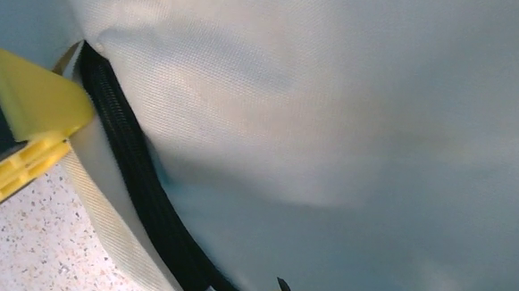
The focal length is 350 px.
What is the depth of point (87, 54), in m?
0.17
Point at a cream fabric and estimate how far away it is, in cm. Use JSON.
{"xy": [355, 125], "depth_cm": 15.4}
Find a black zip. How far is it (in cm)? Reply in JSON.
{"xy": [185, 259], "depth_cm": 17.9}
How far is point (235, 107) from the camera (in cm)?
16.4
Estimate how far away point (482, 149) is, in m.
0.14
